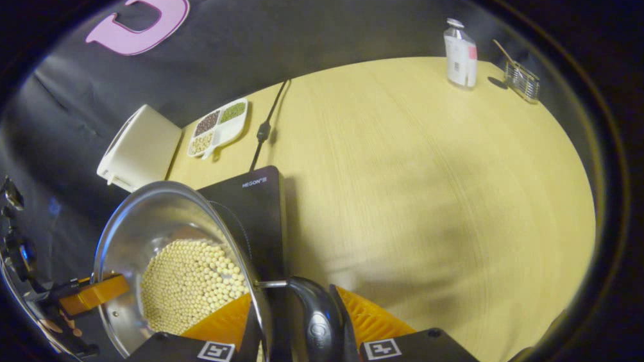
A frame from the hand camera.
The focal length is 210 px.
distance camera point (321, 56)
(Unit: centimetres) 38.0 cm
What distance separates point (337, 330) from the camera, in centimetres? 7.6 cm
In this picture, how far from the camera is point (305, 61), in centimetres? 39.3 cm
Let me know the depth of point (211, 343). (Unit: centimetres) 4.7 cm
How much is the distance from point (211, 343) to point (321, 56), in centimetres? 51.4 cm
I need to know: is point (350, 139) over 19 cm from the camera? Yes
